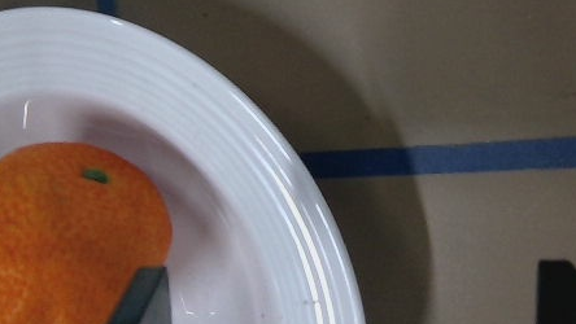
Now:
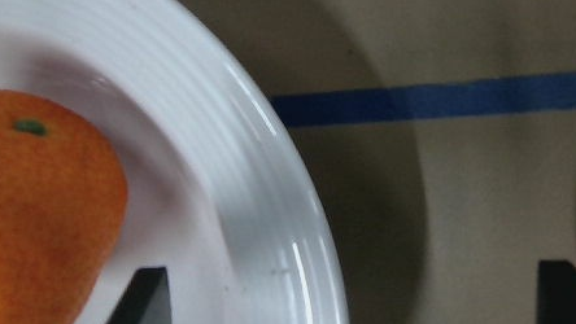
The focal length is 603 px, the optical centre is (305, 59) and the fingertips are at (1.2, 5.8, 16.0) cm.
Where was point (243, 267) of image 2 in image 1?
[278, 298]
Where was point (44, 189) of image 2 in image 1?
[104, 229]
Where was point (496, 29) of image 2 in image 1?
[486, 102]
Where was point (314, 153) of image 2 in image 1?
[337, 200]
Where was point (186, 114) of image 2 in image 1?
[230, 168]
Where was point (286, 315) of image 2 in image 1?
out of view
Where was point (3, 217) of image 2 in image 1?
[71, 249]
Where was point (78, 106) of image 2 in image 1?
[135, 158]
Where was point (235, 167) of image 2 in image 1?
[271, 213]
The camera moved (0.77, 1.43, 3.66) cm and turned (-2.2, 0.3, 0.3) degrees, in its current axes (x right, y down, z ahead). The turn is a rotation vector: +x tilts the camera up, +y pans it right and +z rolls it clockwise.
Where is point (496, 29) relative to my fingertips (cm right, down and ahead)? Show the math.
Match in image 1: (486, 102)
Lens distortion: small
Without the rotation = (486, 102) rotated by (2.2, -0.3, -0.3) degrees = (482, 78)
Shift in y = 78 - 29 = 49 px
Pixels from centre = 78 - 59 = 19 px
Depth = (focal length * move down - pixels from centre * move ahead) / shift = (603 * 1.43 - 19 * 3.66) / 49 = (862.29 - 69.54) / 49 = 792.75 / 49 = 16.2 cm
Right of the camera = (x - centre x) * depth / focal length = (496 - 305) * 16.2 / 603 = 5.1 cm
Down from the camera = (y - centre y) * depth / focal length = (29 - 59) * 16.2 / 603 = -0.8 cm
From the fingertips = (right, down, depth) - fingertips = (5.1, -0.8, 16.2) - (1.2, 5.8, 16.0) = (3.9, -6.6, 0.2) cm
Would closing now pinch that exact spot? no
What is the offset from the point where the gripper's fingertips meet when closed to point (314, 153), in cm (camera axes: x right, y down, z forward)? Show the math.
Match in image 1: (337, 200)
Lens distortion: small
Without the rotation = (337, 200) rotated by (2.2, -0.3, -0.3) degrees = (334, 176)
Shift in y = 176 - 153 = 23 px
Pixels from centre = 176 - 59 = 117 px
Depth = (focal length * move down - pixels from centre * move ahead) / shift = (603 * 1.43 - 117 * 3.66) / 23 = (862.29 - 428.22) / 23 = 434.07 / 23 = 18.9 cm
Right of the camera = (x - centre x) * depth / focal length = (314 - 305) * 18.9 / 603 = 0.3 cm
Down from the camera = (y - centre y) * depth / focal length = (153 - 59) * 18.9 / 603 = 2.9 cm
From the fingertips = (right, down, depth) - fingertips = (0.3, 2.9, 18.9) - (1.2, 5.8, 16.0) = (-0.9, -2.9, 2.9) cm
Would closing now pinch that exact spot? no
